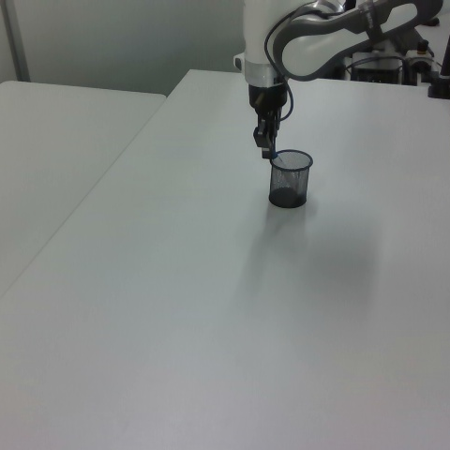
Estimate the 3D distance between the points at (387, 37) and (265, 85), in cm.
24.8
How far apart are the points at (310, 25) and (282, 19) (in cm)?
10.5
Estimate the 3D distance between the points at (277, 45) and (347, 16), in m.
0.117
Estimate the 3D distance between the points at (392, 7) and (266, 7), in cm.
21.4
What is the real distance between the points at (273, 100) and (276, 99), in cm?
0.6
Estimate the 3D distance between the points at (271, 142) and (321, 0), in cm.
29.6
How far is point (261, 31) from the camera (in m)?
1.008
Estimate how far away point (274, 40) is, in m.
1.017
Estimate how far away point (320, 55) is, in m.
0.913
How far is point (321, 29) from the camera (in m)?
0.898
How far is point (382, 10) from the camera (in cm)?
85.7
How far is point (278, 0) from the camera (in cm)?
97.7
